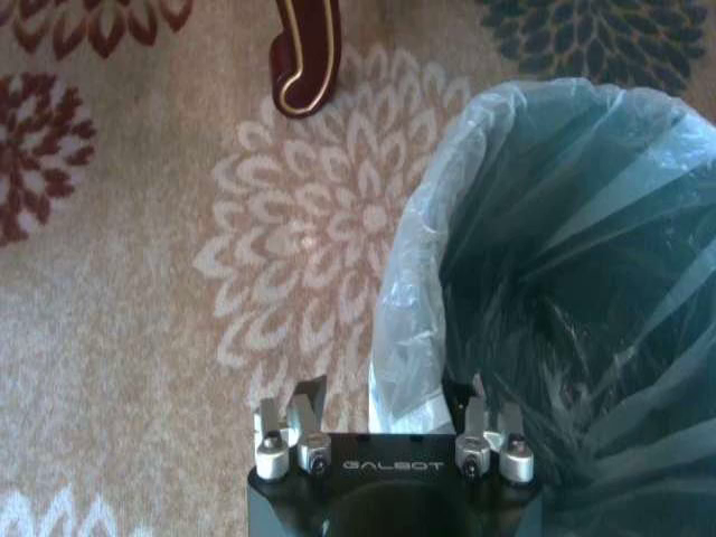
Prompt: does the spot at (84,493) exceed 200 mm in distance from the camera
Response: yep

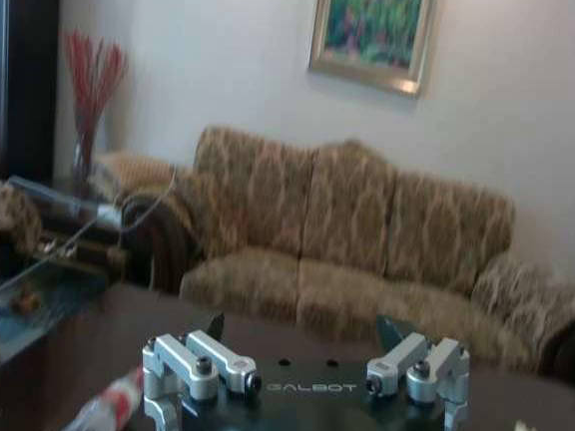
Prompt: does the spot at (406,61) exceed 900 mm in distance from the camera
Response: yep

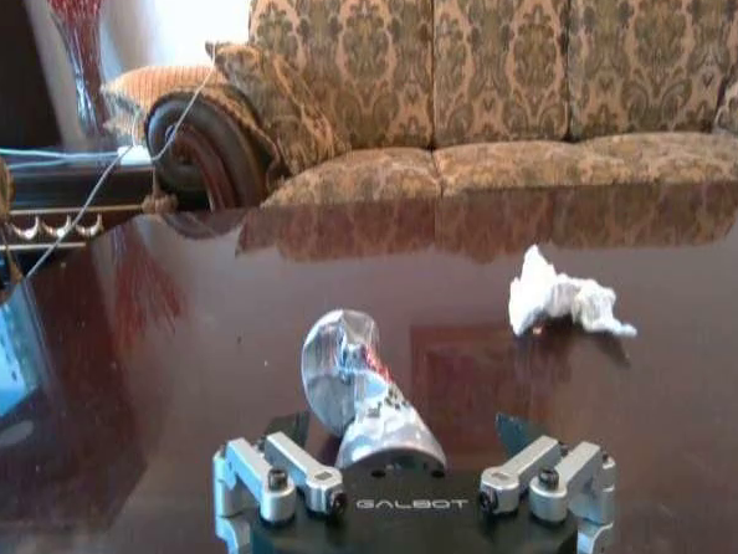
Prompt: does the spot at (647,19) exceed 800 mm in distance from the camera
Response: yep

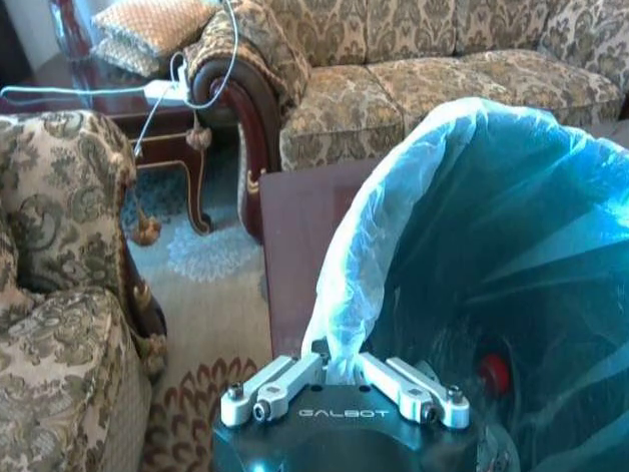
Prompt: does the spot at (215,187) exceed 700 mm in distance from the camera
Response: yep

